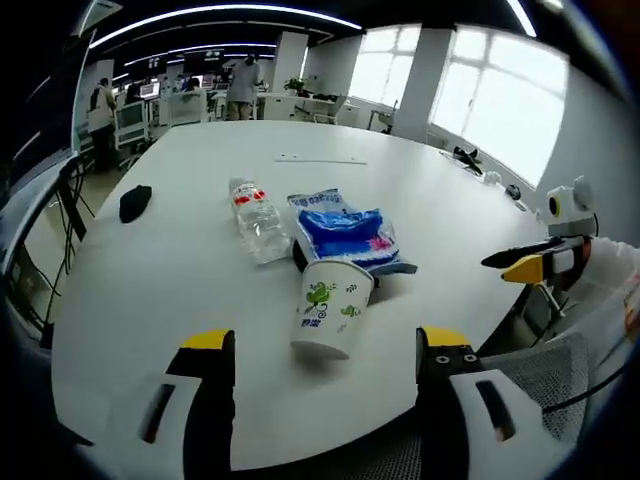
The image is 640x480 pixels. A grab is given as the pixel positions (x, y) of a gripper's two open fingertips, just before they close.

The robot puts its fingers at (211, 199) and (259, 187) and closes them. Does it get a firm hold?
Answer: No

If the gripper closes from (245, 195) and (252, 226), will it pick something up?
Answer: No

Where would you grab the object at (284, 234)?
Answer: [[222, 220], [276, 205]]

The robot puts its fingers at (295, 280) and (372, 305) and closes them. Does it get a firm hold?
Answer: Yes

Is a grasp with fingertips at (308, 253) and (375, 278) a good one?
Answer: No

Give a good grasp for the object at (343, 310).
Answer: [[286, 302], [372, 323]]

